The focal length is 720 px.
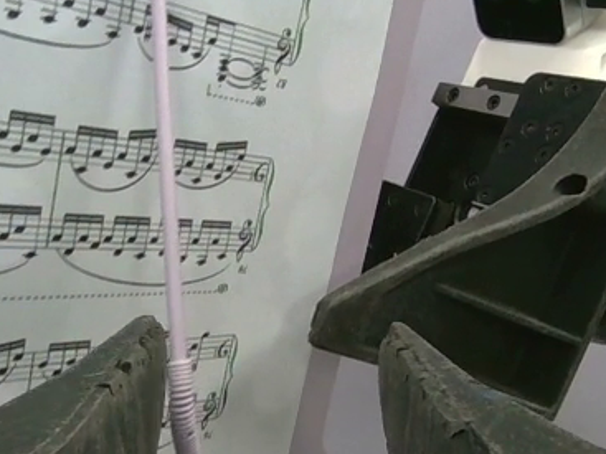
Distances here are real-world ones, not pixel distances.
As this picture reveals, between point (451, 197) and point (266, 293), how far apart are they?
3.83 inches

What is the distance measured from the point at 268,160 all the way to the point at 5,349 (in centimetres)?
7.6

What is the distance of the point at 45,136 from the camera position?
13.7 centimetres

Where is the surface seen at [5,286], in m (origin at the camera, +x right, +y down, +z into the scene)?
(-0.059, 0.012, 0.139)

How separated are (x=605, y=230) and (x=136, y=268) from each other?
0.126 m

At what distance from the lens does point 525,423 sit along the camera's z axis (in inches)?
3.59

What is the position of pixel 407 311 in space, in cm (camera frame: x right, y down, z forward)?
(2.6, 2.1, 18.0)

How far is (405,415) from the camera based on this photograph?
0.394 feet

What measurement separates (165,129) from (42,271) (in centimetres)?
3.9

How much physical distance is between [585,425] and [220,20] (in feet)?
2.076

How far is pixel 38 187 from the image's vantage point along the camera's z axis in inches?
5.45

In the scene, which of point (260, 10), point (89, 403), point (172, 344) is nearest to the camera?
point (89, 403)

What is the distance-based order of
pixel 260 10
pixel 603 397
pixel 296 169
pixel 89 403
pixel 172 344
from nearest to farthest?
pixel 89 403 < pixel 172 344 < pixel 260 10 < pixel 296 169 < pixel 603 397

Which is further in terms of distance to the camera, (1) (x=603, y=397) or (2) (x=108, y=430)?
(1) (x=603, y=397)

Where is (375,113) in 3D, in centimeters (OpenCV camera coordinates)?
(2.0, -3.2, 20.5)

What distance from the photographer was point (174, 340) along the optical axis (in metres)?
0.145

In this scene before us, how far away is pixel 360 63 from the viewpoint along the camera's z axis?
0.635 feet

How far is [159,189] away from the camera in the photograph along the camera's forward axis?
0.518ft

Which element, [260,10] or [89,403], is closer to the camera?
[89,403]

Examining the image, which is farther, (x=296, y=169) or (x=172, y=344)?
(x=296, y=169)

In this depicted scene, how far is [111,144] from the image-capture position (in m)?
0.147

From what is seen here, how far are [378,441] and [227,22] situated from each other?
0.684 meters

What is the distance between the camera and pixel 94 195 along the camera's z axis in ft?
0.484
